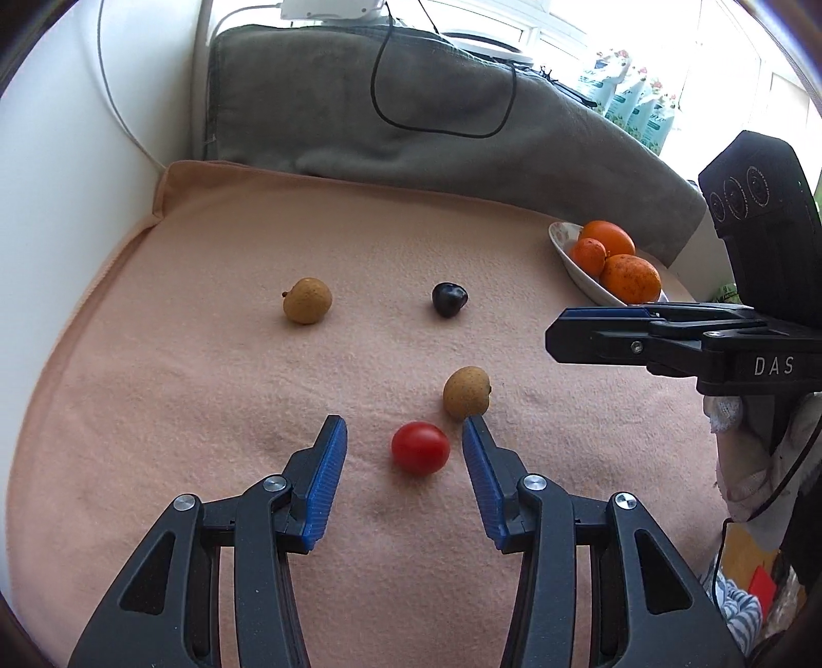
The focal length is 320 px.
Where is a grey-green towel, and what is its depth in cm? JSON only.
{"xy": [437, 124], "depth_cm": 28.3}
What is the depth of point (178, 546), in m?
0.048
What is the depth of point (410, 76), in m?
0.236
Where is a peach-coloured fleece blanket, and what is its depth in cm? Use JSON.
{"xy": [206, 391], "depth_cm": 13.8}
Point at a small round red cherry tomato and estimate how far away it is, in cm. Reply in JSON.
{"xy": [420, 447], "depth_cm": 12.8}
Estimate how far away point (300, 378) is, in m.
0.158
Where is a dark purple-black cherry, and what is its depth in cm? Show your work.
Pixel: (448, 299)
Opposite edges: (436, 311), (459, 285)
Span in pixels = sqrt((459 - 436)**2 + (311 - 285)**2) = 35 px
Real span ~ 2.5 cm
Depth = focal length * real span / span in pixels = 320 * 2.5 / 35 = 22.9 cm
